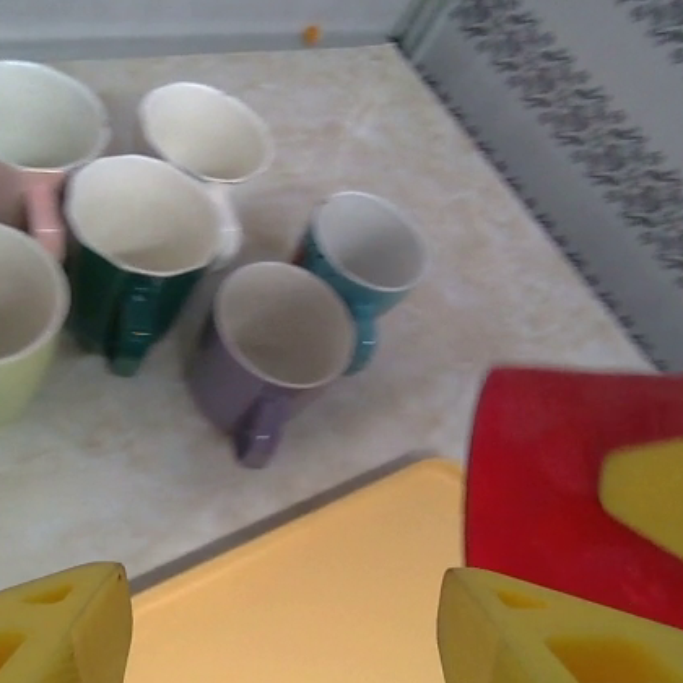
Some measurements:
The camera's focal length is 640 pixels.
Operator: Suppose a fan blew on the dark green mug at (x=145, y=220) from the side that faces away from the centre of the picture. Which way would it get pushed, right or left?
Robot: right
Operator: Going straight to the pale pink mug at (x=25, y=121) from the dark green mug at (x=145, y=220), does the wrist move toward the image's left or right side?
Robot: left
